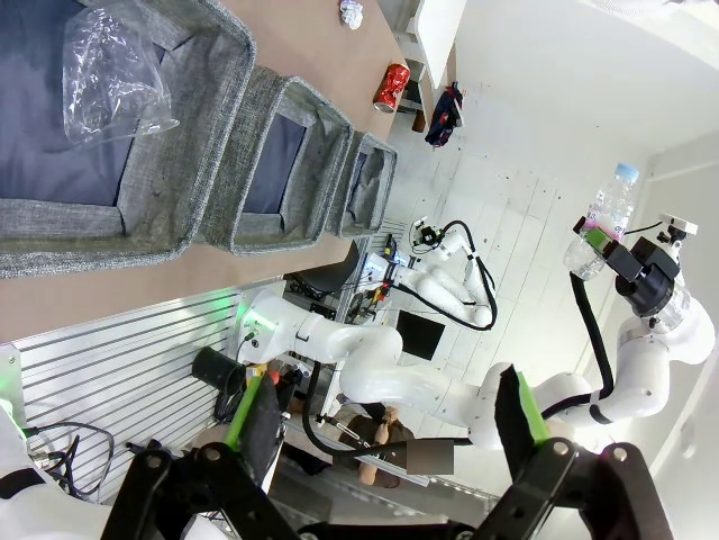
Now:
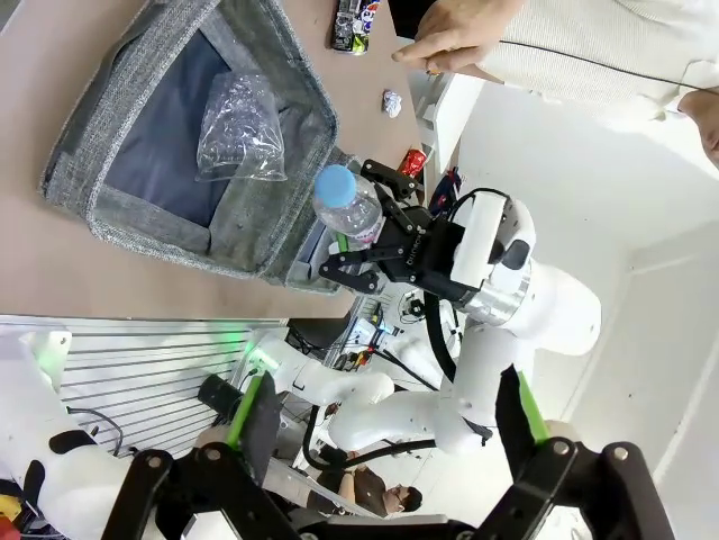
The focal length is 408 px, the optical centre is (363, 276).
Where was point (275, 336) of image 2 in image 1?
[271, 293]
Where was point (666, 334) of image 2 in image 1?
[693, 242]
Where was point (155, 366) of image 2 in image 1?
[135, 354]
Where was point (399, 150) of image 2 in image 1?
[377, 67]
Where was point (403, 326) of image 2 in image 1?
[419, 255]
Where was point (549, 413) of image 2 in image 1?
[580, 328]
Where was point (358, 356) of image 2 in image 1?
[375, 292]
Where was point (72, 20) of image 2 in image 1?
out of view
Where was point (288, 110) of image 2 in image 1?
[193, 40]
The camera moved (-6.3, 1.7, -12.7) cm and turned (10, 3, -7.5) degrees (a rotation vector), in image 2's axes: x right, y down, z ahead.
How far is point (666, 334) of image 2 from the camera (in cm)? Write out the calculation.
Same point in image 1: (693, 242)
Lens distortion: too large to triangulate
Depth ≈ 233.9 cm
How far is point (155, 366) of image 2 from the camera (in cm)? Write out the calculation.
Same point in image 1: (135, 354)
Lens distortion: too large to triangulate
Depth ≈ 70.2 cm
